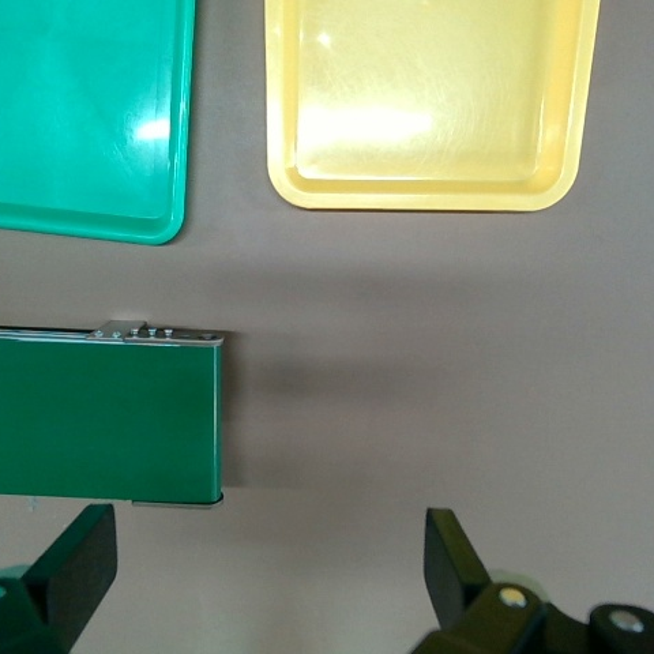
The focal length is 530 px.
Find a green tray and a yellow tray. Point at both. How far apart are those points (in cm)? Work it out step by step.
Green tray: pixel (41, 109), depth ≈ 46.3 cm
Yellow tray: pixel (408, 102), depth ≈ 45.8 cm
Gap in the image plane ≈ 32.3 cm
Depth gap = 46.3 − 45.8 = 0.5 cm
Straight-line distance = √(gap in the image plane² + depth gap²) = √(32.3² + 0.5²) = 32.3 cm
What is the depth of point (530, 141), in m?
0.464
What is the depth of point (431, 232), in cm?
48.6
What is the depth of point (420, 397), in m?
0.525
